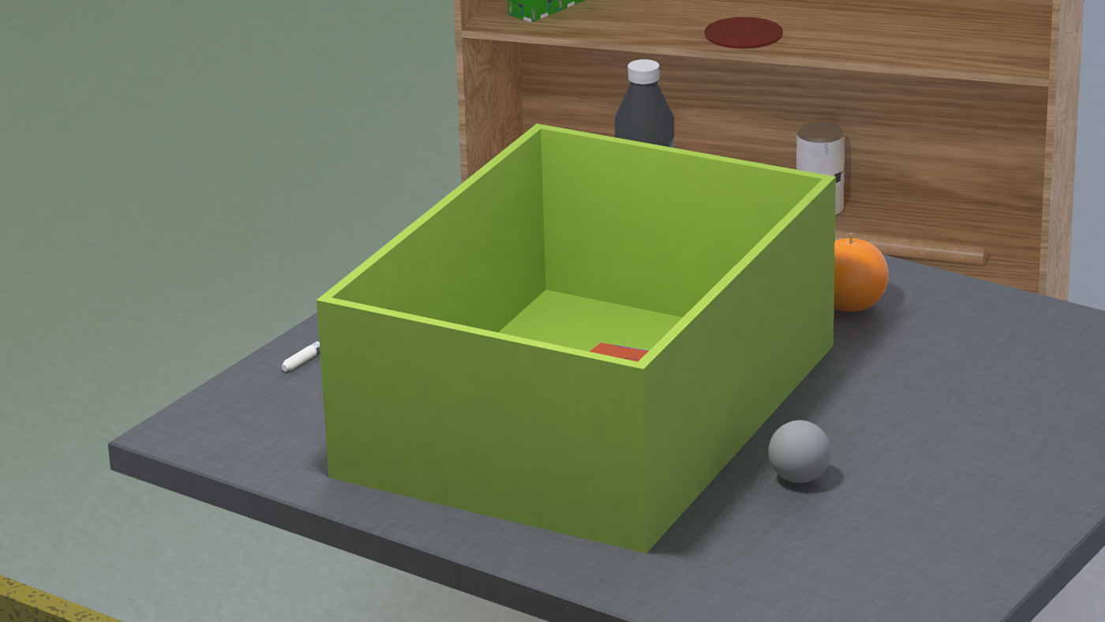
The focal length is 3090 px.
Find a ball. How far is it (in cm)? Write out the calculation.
Position in the image: (799, 451)
Edges: (769, 451), (830, 451)
Span in the image = 830 − 769 = 61 px
Real span ≈ 5.1 cm
Depth = focal length × real span / span in the image = 3090 × 5.1 / 61 = 258.3 cm
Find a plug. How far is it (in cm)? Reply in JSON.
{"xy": [301, 357], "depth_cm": 281.6}
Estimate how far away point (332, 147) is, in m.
5.346
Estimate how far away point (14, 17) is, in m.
5.940
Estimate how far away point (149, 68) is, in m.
5.692
